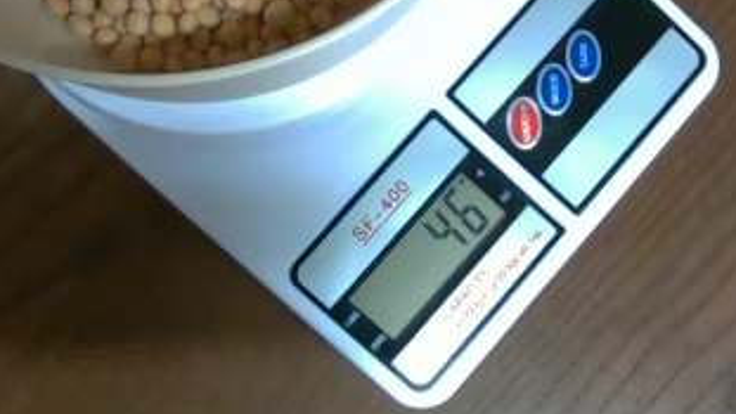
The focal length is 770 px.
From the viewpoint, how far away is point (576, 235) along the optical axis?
24.2 cm

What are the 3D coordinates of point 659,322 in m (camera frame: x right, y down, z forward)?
(0.096, 0.038, 0.249)

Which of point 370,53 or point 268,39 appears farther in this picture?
point 370,53

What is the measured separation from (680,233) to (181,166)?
163mm

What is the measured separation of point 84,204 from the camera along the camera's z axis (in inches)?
10.10

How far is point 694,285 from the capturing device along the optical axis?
0.822 ft

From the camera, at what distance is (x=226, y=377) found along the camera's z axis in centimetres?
24.7

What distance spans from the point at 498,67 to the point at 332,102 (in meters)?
0.053

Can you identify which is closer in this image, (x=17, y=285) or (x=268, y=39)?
(x=268, y=39)

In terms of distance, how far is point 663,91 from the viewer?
248mm

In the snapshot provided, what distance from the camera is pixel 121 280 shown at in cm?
25.2

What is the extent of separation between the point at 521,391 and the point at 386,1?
141 millimetres

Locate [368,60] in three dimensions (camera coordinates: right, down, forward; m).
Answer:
(0.000, -0.044, 0.238)

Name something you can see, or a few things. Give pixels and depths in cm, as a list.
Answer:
- display (438,235): 23.7 cm
- red button (526,121): 24.3 cm

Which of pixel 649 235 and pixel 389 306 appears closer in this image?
pixel 389 306

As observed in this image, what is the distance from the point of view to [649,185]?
0.842 feet

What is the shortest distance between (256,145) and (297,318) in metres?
0.057

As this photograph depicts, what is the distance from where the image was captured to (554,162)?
0.243 m
